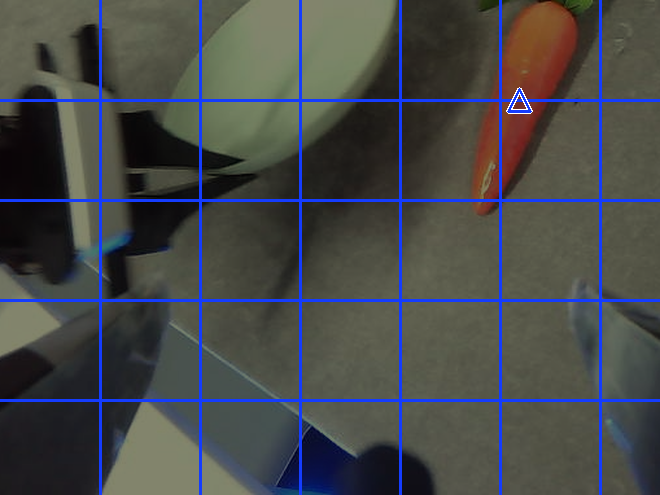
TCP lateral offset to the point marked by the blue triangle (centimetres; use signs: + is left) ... -9
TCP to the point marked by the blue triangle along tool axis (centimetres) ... 24
